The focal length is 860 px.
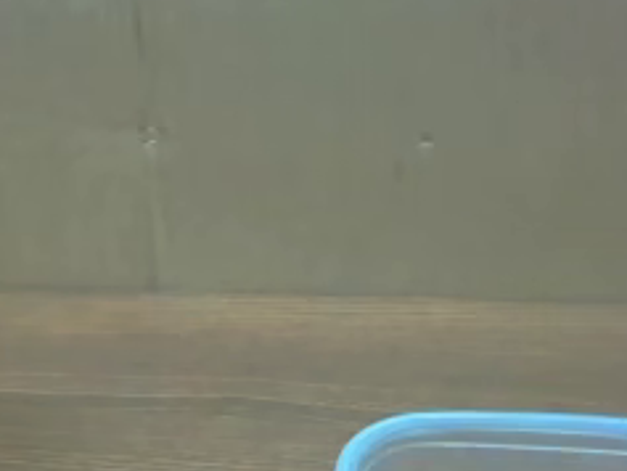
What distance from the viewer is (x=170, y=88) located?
60.1cm

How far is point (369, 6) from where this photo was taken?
1.887ft

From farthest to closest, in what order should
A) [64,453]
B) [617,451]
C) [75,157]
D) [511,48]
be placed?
1. [75,157]
2. [511,48]
3. [64,453]
4. [617,451]

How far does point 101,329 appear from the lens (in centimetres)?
58.8

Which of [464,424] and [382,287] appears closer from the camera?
[464,424]

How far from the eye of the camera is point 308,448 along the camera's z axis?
450 mm

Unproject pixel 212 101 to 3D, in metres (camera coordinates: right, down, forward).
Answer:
(-0.071, -0.091, 0.601)

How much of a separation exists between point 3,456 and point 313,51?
1.069 ft

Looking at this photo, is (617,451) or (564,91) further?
(564,91)

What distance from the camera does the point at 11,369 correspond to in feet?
1.744

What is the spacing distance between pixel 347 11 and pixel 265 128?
0.305 feet

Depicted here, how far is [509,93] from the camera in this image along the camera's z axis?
0.587 meters

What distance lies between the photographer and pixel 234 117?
1.984 ft

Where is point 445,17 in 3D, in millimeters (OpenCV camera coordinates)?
(81, -137, 574)

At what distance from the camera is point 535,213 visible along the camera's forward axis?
61.0 centimetres

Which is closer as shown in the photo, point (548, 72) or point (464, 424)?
point (464, 424)

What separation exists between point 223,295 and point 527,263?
21.9cm

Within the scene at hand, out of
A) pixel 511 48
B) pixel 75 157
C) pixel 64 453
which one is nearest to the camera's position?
pixel 64 453

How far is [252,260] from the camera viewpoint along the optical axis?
636 mm

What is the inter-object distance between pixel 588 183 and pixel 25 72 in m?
0.395

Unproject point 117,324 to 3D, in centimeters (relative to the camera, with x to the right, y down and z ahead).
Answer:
(-13.9, 6.2, 59.3)

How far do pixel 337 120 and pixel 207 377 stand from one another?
19.9 centimetres

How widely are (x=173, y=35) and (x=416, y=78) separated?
0.541ft
